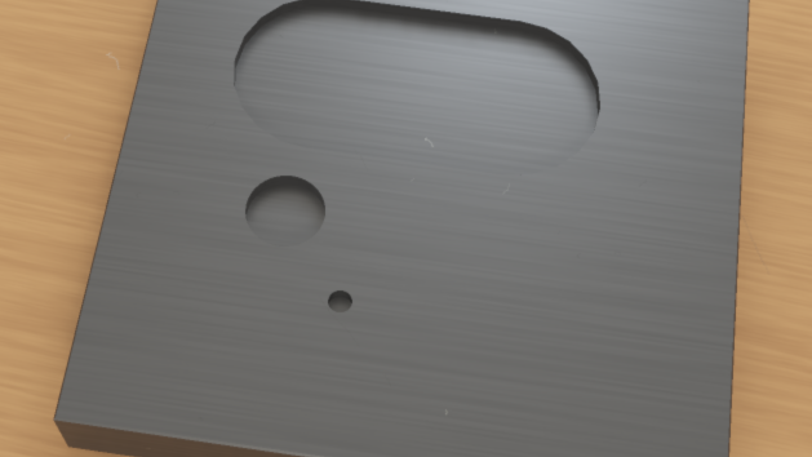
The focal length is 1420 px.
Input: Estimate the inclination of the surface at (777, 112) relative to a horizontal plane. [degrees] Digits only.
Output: 0
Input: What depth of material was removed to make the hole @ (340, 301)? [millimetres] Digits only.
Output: 3
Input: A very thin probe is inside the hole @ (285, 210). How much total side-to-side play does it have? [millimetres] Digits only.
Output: 19
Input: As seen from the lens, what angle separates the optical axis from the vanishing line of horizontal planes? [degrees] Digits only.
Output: 63
